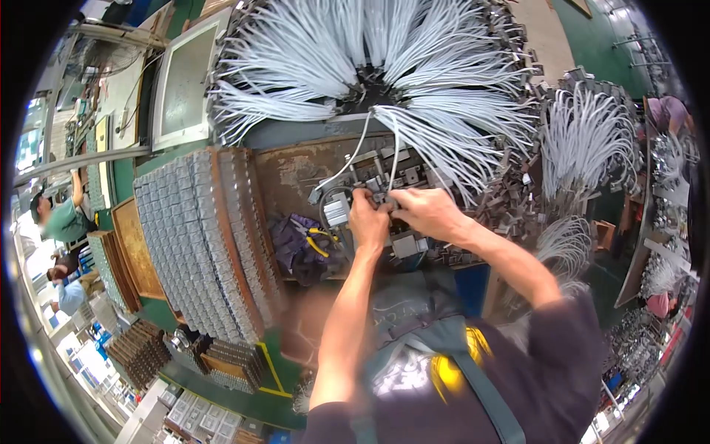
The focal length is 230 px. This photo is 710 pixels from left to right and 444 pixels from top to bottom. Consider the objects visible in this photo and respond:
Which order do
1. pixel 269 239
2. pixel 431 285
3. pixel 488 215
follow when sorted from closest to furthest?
pixel 431 285
pixel 488 215
pixel 269 239

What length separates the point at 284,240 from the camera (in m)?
0.600

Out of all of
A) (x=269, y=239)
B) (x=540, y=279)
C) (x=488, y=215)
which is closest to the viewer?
(x=540, y=279)

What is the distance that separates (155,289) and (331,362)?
1076mm

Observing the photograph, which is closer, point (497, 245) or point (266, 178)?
point (497, 245)

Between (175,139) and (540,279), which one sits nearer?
(540,279)

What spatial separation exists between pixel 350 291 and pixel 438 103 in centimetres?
44.9

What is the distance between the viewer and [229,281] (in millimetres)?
439

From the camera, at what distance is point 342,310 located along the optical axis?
378 millimetres

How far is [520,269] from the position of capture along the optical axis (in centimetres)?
32.2

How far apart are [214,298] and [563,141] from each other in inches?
40.03

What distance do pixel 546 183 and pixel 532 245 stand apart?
219 millimetres

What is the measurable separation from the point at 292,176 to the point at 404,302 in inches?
16.86

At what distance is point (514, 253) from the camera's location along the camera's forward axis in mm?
329

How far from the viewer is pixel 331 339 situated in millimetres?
348

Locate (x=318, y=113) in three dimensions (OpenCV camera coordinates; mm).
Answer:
(-98, -247, 485)

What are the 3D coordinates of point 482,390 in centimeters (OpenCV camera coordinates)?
(13.7, 19.1, 17.3)

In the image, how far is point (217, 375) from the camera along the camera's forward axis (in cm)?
150.1

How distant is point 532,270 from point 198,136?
0.957 meters

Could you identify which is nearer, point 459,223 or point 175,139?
point 459,223

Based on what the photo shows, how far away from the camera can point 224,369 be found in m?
1.516

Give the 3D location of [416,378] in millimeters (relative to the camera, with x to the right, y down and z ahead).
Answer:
(78, 220, 253)

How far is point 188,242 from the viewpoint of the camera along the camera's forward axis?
0.419 m
